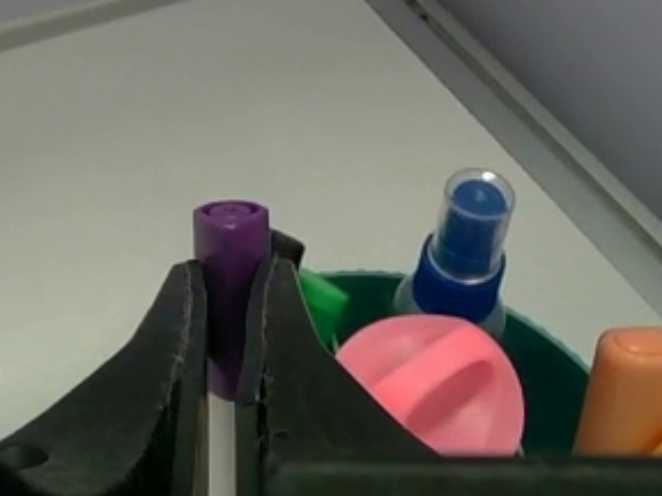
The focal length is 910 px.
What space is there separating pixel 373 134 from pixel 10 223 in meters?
0.183

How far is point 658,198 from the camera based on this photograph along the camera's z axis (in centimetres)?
47.4

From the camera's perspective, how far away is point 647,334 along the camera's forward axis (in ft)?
0.747

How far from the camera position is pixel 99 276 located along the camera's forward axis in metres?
0.391

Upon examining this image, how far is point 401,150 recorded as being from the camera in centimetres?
45.7

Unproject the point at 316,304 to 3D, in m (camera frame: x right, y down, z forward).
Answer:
(-0.005, 0.016, 0.261)

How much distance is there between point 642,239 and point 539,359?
0.191 m

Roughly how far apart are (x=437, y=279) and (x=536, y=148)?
0.267 metres

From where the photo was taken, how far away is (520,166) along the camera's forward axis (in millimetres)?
472

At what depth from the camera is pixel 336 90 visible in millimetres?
482

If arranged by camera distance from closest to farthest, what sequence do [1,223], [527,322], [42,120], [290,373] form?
[290,373] → [527,322] → [1,223] → [42,120]

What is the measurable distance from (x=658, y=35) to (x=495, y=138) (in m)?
0.092

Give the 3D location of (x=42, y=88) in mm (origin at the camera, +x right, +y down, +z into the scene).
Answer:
(-153, -84, 466)

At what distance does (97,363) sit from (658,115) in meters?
0.295

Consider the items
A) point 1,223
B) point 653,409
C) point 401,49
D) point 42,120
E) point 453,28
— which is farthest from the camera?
point 453,28

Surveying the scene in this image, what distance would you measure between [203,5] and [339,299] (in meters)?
0.309

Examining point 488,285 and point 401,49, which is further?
point 401,49

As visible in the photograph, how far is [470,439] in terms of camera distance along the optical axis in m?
0.189

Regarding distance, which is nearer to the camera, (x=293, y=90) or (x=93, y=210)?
(x=93, y=210)

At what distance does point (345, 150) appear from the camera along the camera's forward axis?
0.454 meters

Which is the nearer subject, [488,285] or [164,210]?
[488,285]

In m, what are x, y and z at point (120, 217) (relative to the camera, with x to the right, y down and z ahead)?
(-0.097, -0.015, 0.414)

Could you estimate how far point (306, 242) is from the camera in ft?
1.352
